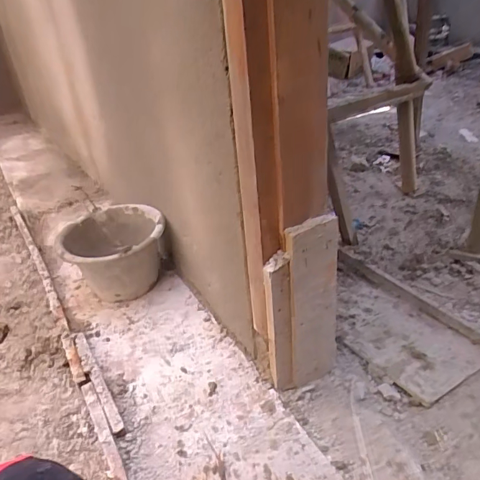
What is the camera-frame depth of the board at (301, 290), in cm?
73.3
